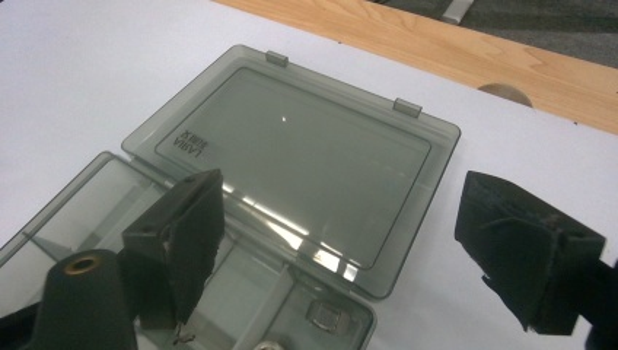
Next, the distance between the spot at x=118, y=131 and the lid located at x=292, y=164. In centimeters, please. Reply in plain English. It's about 16 cm.
Which would the camera see as farther away: the spot at x=510, y=91 or the lid located at x=292, y=164? Reply in plain English. The spot at x=510, y=91 is the more distant one.
What's the spatial distance between the spot at x=51, y=152 and the spot at x=158, y=129, in centimeters? Reply in plain English. Straight line: 11 cm.
Tell me the distance between the spot at x=190, y=166 and the spot at x=147, y=321. In centimeters, please. Reply in plain English. It's about 16 cm.
I'd like the distance from the camera to the spot at x=118, y=131. In centimeters, please. Reply in plain English. Estimated at 27 cm.
Taking the spot at x=147, y=321 as the reference, how far behind it is the spot at x=190, y=166 in depth, in centimeters? Reply in plain English. Roughly 15 cm farther from the camera.
